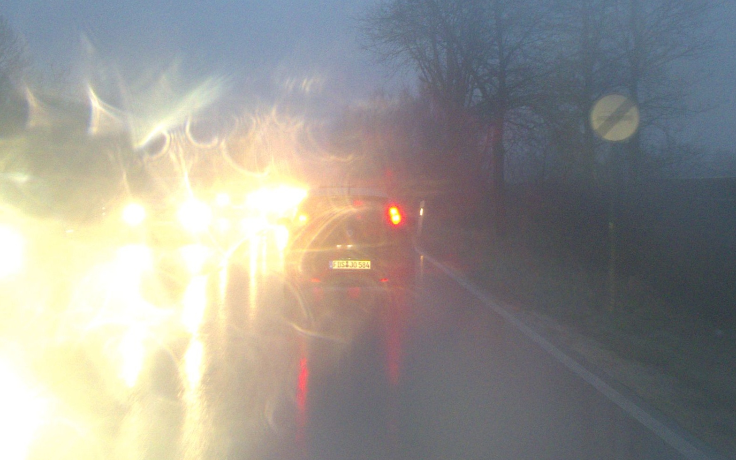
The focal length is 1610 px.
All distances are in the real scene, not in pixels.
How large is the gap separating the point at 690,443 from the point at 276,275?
10001 mm

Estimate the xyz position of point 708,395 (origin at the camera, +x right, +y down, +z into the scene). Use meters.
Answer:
(2.50, 1.21, 11.88)

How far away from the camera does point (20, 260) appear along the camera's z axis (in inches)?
667

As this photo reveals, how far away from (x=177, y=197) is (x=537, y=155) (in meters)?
22.8

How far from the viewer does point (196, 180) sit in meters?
41.3

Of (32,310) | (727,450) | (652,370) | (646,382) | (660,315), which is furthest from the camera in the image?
(660,315)

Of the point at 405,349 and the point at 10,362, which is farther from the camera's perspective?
the point at 405,349

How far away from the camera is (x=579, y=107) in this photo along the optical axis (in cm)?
1899

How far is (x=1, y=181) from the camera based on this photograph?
1669 cm

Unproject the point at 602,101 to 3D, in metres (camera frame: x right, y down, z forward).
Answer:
(2.79, -1.52, 19.11)

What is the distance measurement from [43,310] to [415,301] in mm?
4618

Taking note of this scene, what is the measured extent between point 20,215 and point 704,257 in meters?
11.4

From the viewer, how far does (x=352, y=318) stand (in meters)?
19.2

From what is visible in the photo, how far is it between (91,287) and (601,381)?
6.47m

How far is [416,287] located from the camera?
1915 centimetres

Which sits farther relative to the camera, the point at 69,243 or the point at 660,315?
the point at 660,315

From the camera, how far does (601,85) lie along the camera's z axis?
62.6ft

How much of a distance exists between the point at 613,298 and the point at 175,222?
913 inches

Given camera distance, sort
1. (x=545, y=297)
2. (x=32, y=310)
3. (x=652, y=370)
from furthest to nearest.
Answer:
(x=545, y=297), (x=32, y=310), (x=652, y=370)

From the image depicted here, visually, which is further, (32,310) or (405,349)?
(405,349)

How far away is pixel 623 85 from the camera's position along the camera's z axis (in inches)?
752

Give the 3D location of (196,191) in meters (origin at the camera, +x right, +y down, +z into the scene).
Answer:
(-4.42, -1.00, 41.42)

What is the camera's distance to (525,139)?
19.2 meters
